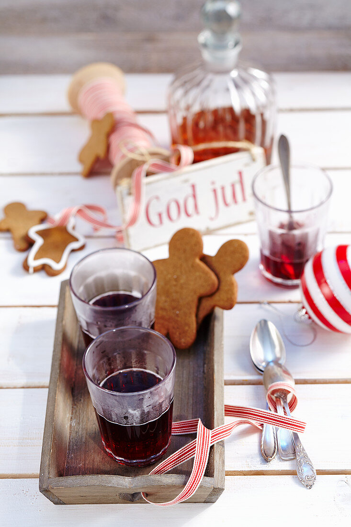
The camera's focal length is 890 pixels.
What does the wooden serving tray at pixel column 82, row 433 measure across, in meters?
About 0.159 meters, judging by the image.

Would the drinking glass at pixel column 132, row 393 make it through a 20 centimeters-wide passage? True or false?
true

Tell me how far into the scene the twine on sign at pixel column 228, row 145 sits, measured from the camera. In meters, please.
0.968 meters, roughly.

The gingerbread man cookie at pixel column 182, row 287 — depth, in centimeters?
I'd estimate 80.5 centimeters.

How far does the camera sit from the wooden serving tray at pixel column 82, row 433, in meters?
Its depth is about 0.747 meters.

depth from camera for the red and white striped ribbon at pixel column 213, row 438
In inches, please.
It's 27.5 inches away.

